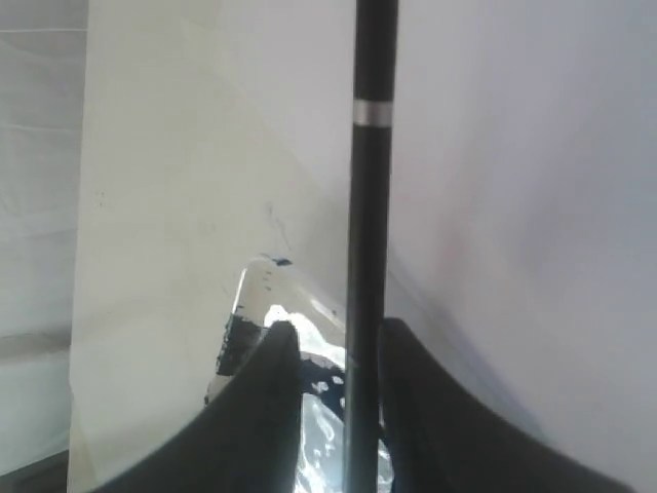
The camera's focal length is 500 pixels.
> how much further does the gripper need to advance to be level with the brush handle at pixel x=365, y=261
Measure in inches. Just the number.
0.6
